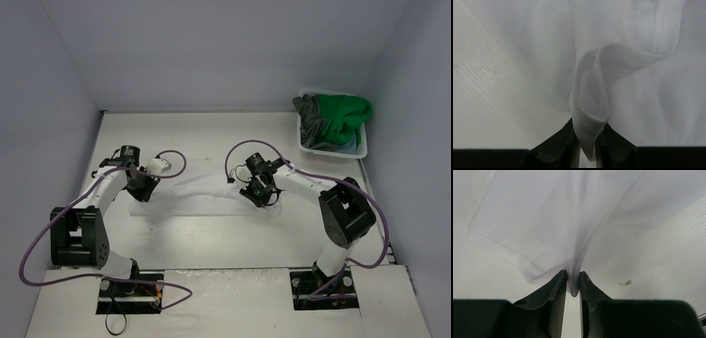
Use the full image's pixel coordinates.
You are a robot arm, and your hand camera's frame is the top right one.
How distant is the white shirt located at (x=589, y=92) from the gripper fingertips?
approx. 20 millimetres
